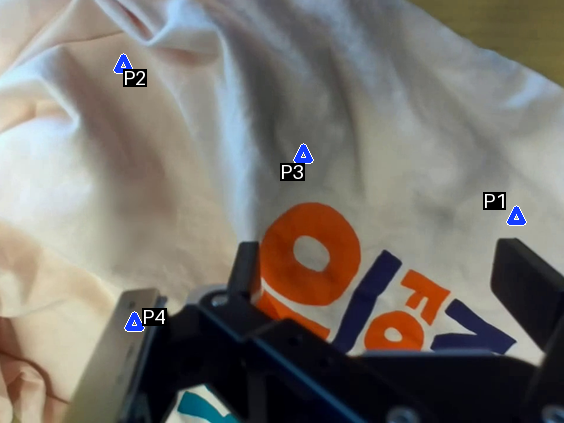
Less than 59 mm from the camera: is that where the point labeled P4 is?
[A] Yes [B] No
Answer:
[B]
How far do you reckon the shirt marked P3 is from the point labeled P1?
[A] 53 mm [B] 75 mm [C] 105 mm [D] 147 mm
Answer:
[C]
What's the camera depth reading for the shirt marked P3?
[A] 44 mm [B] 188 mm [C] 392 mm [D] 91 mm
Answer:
[B]
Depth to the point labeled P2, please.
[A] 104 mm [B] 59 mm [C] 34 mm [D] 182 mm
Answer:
[D]
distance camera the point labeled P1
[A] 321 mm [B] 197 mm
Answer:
[B]
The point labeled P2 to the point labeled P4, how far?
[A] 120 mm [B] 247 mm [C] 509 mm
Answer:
[A]
